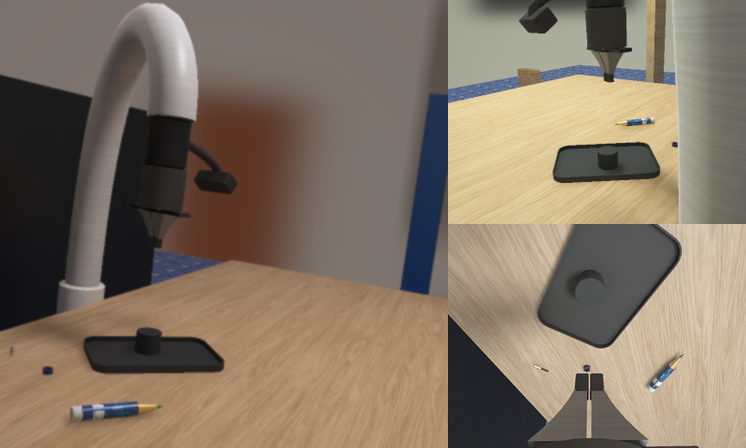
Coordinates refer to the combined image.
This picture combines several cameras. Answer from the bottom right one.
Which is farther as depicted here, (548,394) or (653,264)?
(548,394)

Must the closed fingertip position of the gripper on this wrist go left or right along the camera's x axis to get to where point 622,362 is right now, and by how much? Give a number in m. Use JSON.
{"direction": "right", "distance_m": 0.053}

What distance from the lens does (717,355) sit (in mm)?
350

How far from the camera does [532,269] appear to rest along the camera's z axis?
0.247m

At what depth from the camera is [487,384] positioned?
671 mm

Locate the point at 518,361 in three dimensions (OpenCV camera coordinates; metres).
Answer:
(-0.144, 0.046, 0.347)

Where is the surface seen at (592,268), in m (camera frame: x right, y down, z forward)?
(-0.006, -0.088, 0.245)

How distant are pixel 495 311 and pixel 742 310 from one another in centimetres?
37.9

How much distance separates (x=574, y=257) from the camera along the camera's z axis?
23.7 cm

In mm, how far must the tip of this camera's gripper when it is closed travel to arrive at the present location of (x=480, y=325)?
246

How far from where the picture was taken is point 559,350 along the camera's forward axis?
333 millimetres

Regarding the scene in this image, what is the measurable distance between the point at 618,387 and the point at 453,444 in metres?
0.483

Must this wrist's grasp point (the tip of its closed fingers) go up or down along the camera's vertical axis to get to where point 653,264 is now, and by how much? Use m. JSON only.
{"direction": "up", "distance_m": 0.123}

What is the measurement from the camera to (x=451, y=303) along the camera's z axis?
275 millimetres

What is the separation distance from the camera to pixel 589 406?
0.441 m

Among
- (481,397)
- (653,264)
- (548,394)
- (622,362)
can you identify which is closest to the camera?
(653,264)

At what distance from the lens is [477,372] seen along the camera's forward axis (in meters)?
0.644

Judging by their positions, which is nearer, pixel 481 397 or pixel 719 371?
pixel 719 371

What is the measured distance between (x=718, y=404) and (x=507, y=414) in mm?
708

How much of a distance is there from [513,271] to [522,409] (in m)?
0.732

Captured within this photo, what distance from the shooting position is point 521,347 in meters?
0.328

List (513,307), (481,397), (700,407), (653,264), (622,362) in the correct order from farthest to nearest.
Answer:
(481,397) > (700,407) > (622,362) > (513,307) > (653,264)

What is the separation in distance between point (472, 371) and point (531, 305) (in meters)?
0.497

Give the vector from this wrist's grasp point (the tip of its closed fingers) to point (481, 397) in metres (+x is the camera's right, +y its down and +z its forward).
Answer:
(-0.383, 0.176, 0.499)

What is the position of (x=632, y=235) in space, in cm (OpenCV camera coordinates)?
(4.2, -11.8, 22.3)

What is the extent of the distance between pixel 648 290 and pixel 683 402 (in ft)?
1.003

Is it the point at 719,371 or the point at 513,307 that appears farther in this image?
the point at 719,371
